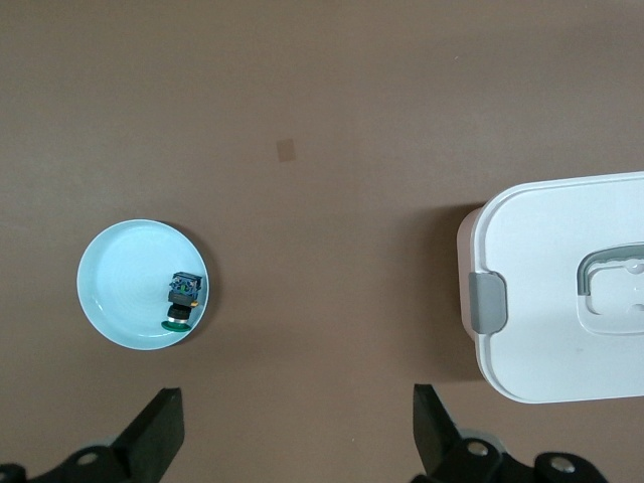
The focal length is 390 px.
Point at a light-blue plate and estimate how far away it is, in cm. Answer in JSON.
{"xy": [131, 262], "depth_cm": 55.5}
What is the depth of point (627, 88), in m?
0.52
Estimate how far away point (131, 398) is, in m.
0.57
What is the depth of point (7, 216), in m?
0.55
